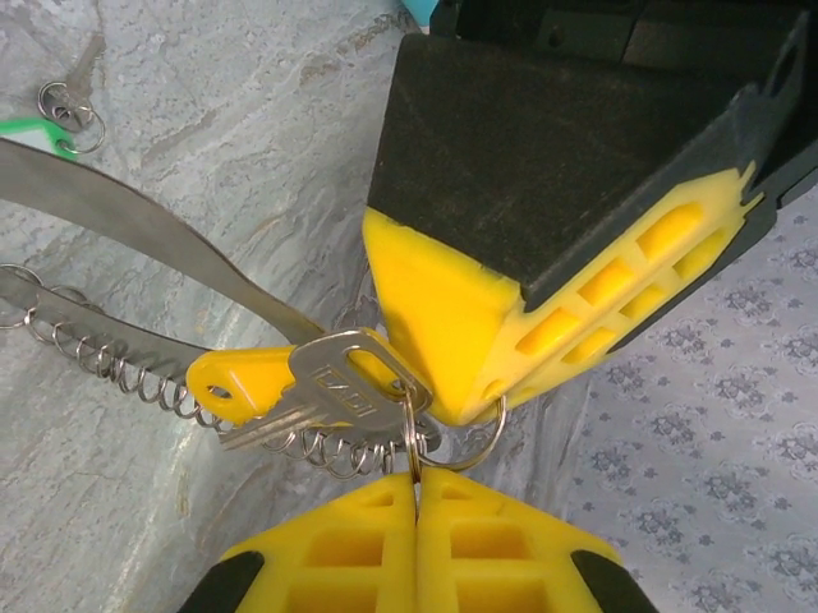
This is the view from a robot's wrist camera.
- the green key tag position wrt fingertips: Left by 13.7 centimeters / up by 5.2 centimeters / forward by 12.4 centimeters.
